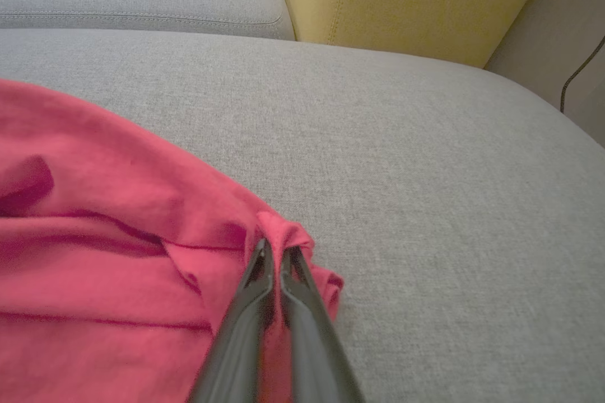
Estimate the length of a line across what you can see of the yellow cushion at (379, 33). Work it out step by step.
Real span ≈ 33.4 cm
Endpoints: (296, 33), (504, 33)
Apparent span = 504 - 296 = 208 px
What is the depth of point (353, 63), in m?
0.267
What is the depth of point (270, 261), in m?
0.089
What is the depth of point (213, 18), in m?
0.427
